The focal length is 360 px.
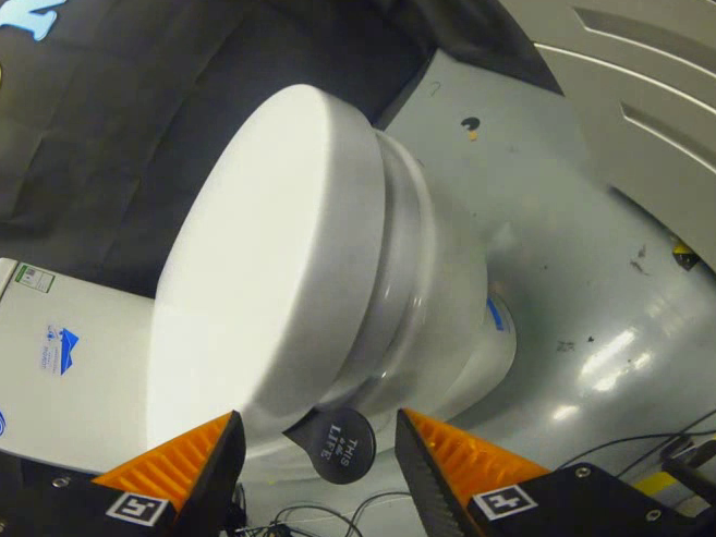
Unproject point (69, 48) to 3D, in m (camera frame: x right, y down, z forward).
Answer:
(-0.787, -0.727, 0.549)

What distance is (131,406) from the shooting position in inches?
14.80

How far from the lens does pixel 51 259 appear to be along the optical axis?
2.837 feet

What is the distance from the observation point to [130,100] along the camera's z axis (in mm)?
744

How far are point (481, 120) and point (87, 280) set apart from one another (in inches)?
51.28

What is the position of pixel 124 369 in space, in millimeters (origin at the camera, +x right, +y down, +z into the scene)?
(-327, 167, 410)

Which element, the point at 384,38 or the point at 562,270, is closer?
the point at 562,270

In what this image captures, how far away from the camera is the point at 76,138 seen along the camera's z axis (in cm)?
72.9

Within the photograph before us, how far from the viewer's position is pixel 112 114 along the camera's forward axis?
0.745m

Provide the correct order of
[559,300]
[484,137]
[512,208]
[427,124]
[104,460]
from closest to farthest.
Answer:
[104,460], [559,300], [512,208], [484,137], [427,124]

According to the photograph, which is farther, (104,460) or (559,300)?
(559,300)

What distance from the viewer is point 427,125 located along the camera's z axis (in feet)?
2.710

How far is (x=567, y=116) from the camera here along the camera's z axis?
57.2 centimetres

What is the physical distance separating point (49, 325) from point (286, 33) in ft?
3.310

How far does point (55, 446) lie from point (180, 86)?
100.0 centimetres

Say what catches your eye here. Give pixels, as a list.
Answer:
- closed toilet lid [257,265]

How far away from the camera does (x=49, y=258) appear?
86.0 centimetres

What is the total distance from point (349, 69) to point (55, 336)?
42.51 inches
